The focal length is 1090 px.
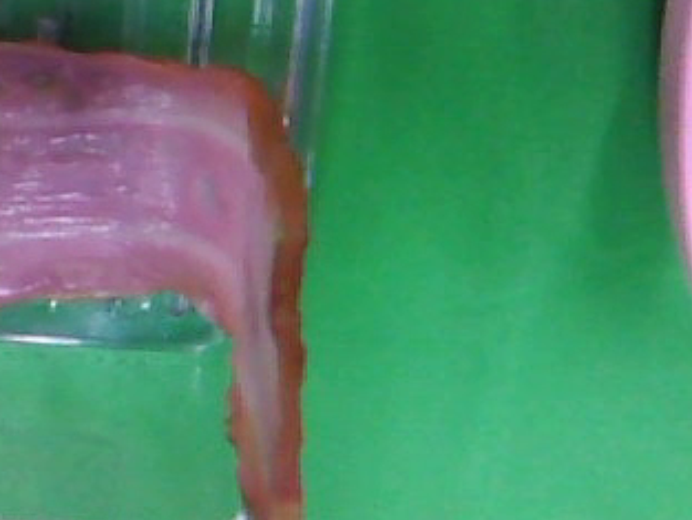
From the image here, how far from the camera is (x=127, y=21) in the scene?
0.179 m

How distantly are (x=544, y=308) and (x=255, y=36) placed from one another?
3.00 inches

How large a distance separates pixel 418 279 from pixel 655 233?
0.045 metres

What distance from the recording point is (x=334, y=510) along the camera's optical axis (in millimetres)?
227

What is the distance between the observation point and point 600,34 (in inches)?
7.39

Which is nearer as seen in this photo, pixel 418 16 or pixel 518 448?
pixel 418 16

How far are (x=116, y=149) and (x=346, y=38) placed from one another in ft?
0.142

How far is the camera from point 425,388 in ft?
0.710

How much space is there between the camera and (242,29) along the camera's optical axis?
18.2 centimetres

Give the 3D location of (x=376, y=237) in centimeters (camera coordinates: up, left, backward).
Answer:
(0.4, -0.6, -20.2)

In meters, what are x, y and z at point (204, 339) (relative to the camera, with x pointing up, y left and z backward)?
(-0.015, 0.026, -0.207)

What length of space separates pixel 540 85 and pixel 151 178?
0.070m

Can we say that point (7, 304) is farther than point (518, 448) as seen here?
No

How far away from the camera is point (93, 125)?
0.179 meters

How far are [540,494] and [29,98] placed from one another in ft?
0.418

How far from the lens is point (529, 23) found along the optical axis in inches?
7.32

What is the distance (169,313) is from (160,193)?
2.8cm

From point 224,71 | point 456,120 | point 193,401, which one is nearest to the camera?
point 224,71

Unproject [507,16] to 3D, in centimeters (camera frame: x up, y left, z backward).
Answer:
(4.2, -2.8, -18.5)

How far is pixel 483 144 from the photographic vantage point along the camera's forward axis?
0.195m

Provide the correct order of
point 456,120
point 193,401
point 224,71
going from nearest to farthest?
point 224,71 → point 456,120 → point 193,401

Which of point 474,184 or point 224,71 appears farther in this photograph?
point 474,184

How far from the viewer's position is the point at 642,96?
0.194 meters
